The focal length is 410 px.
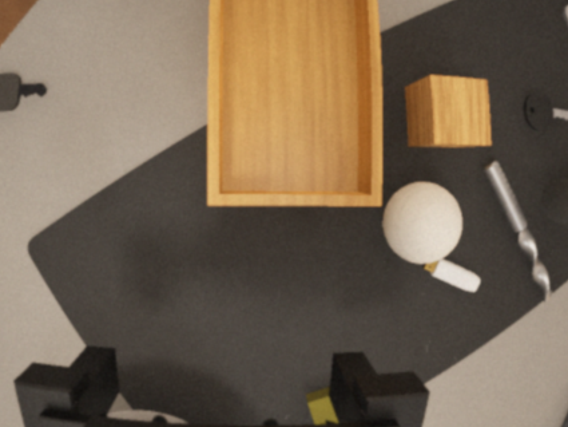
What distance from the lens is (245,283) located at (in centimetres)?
22.7

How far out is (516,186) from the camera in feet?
0.773

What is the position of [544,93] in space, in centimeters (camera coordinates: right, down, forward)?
(17.7, -8.2, 23.1)

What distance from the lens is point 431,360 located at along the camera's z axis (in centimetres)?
24.4

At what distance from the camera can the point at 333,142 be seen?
0.219 metres

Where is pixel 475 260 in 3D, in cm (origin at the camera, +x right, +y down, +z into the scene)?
(12.1, 2.8, 23.8)

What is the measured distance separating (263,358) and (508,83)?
231mm

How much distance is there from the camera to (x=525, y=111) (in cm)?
22.8

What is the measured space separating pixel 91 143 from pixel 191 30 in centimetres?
8.6

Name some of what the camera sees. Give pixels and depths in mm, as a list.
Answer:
- ball [422, 222]: 189 mm
- tray [294, 74]: 213 mm
- plug [453, 275]: 231 mm
- key [10, 91]: 199 mm
- cube [448, 113]: 191 mm

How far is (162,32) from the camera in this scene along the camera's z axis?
0.209 metres

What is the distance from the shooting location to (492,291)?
242mm

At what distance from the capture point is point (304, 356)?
23.5 cm

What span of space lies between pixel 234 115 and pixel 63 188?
10.8 centimetres

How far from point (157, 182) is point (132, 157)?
20mm
